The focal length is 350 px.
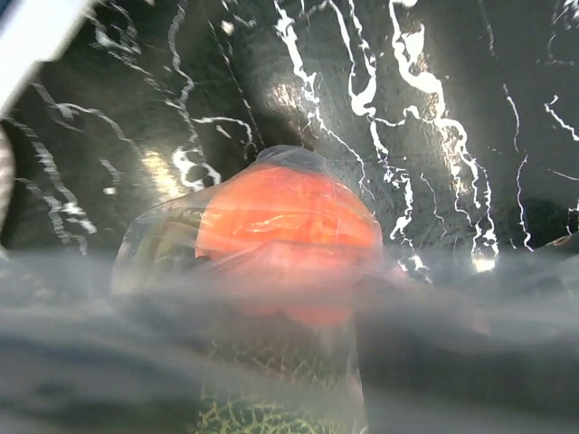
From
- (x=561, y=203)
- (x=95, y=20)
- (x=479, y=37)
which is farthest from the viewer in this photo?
(x=561, y=203)

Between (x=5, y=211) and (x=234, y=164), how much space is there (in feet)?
0.543

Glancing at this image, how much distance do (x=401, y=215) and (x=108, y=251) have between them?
22.9 centimetres

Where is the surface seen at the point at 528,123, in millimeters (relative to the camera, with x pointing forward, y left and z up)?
(265, -181, 74)

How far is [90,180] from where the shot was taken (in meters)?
0.247

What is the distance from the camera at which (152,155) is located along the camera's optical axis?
245mm

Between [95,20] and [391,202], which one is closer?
[95,20]

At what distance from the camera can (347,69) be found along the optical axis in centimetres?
23.9

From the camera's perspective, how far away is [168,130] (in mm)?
241

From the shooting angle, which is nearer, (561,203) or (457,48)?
(457,48)

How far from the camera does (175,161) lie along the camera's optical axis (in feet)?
0.814

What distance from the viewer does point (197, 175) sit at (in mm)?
253

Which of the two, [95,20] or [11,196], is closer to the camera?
[95,20]

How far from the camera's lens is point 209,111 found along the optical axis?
9.42 inches

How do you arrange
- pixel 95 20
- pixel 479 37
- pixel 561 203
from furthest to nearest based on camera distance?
1. pixel 561 203
2. pixel 479 37
3. pixel 95 20

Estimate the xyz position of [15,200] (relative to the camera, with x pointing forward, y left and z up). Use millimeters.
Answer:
(246, 194, 14)

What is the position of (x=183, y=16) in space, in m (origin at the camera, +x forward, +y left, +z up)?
(0.218, 0.067, 0.127)

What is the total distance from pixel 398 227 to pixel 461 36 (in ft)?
0.467

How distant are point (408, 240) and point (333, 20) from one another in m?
0.174

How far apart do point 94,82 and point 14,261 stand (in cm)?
14.9

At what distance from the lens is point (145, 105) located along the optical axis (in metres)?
0.233

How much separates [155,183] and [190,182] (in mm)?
25

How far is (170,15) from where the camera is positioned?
0.217 metres
